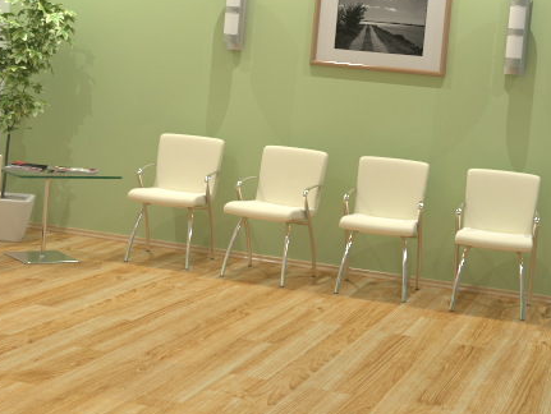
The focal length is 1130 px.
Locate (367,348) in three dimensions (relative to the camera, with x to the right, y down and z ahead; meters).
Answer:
(0.50, 0.75, 6.15)

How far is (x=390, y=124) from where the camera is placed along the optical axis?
8023mm

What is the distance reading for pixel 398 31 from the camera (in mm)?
7942

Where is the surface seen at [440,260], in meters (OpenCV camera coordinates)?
(1.16, 0.37, 8.00)

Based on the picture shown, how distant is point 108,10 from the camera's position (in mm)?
8668

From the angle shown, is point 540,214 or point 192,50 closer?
point 540,214

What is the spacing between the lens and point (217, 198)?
8.51 m

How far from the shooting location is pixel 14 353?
551cm

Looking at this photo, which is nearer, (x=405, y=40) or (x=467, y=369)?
(x=467, y=369)

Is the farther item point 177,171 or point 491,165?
point 177,171

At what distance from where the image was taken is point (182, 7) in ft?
27.8

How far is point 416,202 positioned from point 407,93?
0.79 m

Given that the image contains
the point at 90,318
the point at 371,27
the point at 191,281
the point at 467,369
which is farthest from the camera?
the point at 371,27

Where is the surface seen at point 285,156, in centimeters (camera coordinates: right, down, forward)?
(7, -36, 809)

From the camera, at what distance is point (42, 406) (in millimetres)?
4754

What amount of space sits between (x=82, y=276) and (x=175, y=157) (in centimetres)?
137

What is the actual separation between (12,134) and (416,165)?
3.29m

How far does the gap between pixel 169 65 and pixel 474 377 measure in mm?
3854

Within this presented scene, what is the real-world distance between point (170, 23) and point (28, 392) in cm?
419

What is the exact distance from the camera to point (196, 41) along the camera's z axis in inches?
333

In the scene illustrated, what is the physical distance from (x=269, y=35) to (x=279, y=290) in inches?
77.8

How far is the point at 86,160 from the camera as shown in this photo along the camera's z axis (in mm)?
8850

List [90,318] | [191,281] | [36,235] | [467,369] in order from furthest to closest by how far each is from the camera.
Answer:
[36,235], [191,281], [90,318], [467,369]
